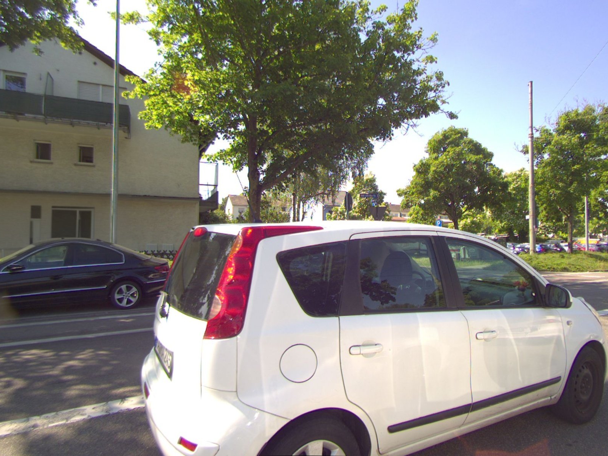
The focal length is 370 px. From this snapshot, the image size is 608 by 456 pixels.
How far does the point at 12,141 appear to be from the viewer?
15.7 meters

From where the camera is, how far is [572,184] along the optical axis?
22682mm

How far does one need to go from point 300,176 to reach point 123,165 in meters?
8.35

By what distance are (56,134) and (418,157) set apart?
22.4 metres

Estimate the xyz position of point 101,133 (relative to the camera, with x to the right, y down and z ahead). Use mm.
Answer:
(-9120, -4074, 16900)

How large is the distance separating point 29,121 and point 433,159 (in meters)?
23.1

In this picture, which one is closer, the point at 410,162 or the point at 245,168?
the point at 245,168

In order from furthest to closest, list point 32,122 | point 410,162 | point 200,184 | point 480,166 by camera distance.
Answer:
point 410,162 → point 480,166 → point 200,184 → point 32,122

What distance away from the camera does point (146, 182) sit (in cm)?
1760

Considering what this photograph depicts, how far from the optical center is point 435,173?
26636mm

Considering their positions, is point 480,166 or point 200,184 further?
point 480,166

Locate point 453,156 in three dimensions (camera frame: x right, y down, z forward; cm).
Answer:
(1056, -481, 2632)

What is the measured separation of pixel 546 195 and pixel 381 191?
76.5 feet

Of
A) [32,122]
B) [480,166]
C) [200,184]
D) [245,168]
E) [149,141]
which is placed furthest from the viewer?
[480,166]

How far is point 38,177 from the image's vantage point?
16.0 m

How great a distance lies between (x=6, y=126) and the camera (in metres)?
15.6

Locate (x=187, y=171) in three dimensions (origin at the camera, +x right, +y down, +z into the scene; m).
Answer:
(-5.66, -2.64, 18.31)

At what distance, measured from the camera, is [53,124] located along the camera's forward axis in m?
15.7

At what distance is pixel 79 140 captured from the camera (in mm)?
16606

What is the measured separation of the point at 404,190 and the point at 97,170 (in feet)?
69.2

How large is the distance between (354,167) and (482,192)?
1302cm

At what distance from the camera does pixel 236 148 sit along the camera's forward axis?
14.1m

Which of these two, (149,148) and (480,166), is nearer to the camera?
(149,148)
